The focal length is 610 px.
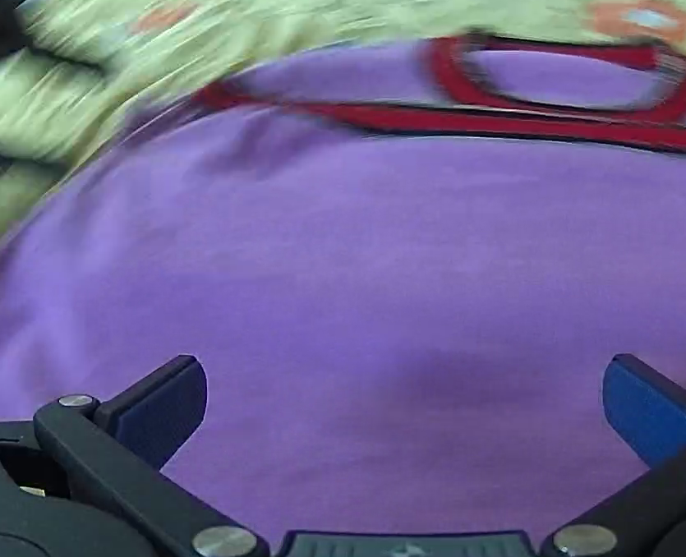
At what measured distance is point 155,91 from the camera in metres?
0.41

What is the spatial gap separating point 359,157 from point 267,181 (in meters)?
0.05

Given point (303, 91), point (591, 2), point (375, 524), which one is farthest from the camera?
point (591, 2)

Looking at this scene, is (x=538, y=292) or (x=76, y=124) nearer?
(x=538, y=292)

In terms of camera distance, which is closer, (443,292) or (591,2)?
(443,292)

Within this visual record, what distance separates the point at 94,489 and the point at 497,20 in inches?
16.73

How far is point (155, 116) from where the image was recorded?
14.22 inches

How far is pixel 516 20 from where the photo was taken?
0.41 metres

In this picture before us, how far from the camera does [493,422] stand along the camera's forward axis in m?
0.17

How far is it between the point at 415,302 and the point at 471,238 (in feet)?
0.13

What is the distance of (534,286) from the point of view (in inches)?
8.29

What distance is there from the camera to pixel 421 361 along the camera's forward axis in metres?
0.20

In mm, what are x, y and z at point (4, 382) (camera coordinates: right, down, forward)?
(-133, 43, 213)

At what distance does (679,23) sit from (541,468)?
0.37 metres

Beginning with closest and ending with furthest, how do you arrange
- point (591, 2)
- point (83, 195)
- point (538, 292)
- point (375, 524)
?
point (375, 524)
point (538, 292)
point (83, 195)
point (591, 2)

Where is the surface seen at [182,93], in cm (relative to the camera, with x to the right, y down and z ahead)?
(-11.1, -12.3, 39.4)

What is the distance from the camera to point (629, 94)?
0.964ft

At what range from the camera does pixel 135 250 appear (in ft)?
0.87

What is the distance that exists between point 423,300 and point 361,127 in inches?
5.17

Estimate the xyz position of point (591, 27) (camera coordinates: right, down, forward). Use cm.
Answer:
(17.2, -17.5, 38.0)

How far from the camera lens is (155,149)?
32.5 cm

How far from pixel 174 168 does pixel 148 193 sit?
0.074 feet

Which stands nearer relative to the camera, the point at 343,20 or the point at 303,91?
the point at 303,91
